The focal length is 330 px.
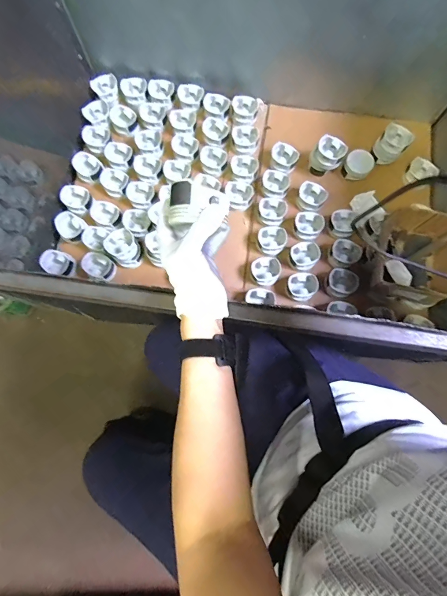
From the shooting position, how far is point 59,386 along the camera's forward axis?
44.94 inches

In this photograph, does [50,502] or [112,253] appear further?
[50,502]

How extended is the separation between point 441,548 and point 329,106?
1.116m

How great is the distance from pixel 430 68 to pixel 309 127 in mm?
323

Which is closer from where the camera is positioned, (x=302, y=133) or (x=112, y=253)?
(x=112, y=253)

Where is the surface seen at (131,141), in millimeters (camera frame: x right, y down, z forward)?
(-259, -441, 920)

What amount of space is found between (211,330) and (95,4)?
3.006ft

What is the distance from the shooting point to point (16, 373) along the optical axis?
1087 mm

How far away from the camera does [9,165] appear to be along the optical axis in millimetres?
1160

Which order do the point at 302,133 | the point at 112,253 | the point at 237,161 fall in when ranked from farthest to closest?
the point at 302,133
the point at 237,161
the point at 112,253

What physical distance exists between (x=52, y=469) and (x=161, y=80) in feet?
4.004

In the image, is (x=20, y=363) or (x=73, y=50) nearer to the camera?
(x=73, y=50)

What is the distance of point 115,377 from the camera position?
47.81 inches

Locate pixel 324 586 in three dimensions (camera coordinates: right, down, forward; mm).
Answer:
(67, 192, 217)

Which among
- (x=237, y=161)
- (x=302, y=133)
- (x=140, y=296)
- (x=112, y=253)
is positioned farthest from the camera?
(x=302, y=133)

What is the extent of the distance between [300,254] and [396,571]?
29.02 inches

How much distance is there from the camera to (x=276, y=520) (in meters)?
0.355

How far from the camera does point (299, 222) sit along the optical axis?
891 millimetres

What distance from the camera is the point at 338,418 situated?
1.267ft

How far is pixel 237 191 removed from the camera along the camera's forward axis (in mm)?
915

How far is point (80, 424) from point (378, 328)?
1056 mm

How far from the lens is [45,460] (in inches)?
40.09

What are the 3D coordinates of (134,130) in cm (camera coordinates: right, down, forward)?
(-25.8, -48.5, 94.8)
